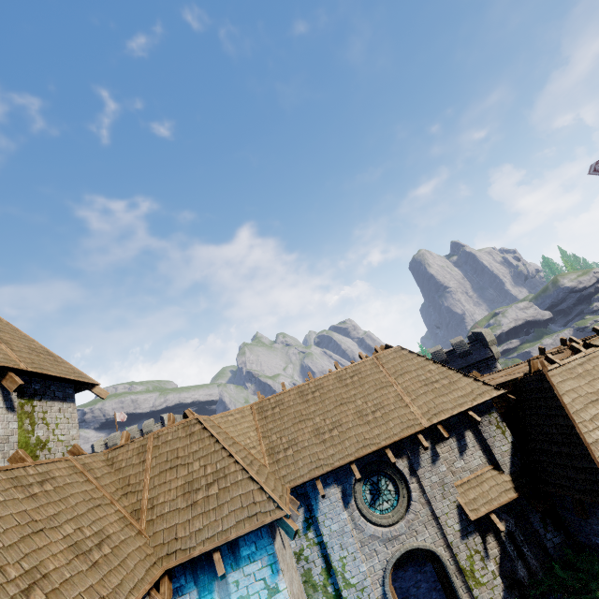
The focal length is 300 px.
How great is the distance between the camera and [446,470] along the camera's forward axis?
35.0ft

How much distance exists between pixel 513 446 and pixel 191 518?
11123 mm

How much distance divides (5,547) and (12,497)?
3.78ft

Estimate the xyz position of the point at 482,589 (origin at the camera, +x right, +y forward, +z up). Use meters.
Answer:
(5.77, 9.44, -9.13)

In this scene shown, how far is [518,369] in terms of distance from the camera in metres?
15.2

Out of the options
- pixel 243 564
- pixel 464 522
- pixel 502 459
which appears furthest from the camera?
pixel 502 459

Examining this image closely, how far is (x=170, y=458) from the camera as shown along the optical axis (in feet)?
29.4

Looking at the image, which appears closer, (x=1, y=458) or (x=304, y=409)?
(x=1, y=458)

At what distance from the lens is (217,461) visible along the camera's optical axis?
28.4ft

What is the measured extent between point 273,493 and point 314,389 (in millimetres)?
5245

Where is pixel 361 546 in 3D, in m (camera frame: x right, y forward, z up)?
(2.05, 9.85, -8.11)

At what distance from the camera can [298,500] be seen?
1038 centimetres

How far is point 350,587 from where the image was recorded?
9367 mm

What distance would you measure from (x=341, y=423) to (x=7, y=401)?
34.2 ft

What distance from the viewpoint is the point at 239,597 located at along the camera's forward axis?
23.2ft

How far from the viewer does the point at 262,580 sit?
7195 mm

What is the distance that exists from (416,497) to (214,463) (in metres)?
7.04

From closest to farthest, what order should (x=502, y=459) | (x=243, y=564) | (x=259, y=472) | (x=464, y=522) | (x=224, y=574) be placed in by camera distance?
(x=224, y=574), (x=243, y=564), (x=259, y=472), (x=464, y=522), (x=502, y=459)

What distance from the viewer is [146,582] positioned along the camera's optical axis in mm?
6215

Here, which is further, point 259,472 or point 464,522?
point 464,522

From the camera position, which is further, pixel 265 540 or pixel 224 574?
pixel 265 540

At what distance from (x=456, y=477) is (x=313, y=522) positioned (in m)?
5.33

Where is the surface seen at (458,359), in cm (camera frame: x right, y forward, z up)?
(1774, 3350, -675)
